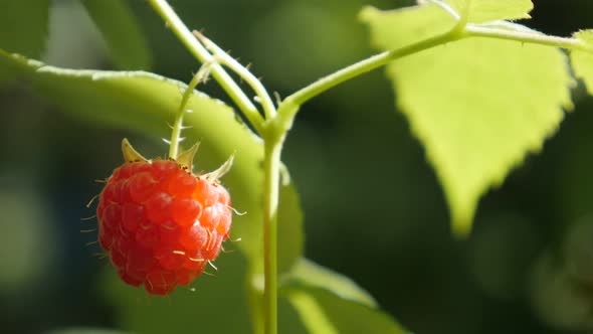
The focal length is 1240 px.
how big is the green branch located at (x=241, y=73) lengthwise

Roughly 1.3 cm

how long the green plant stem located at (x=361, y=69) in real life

Roughly 2.1 cm

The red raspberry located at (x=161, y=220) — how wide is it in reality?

Roughly 1.6 cm

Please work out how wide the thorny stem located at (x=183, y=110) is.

Roughly 0.1 cm

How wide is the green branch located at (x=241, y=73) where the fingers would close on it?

Roughly 0.1 cm

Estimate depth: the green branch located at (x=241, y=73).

Roughly 13.9 cm

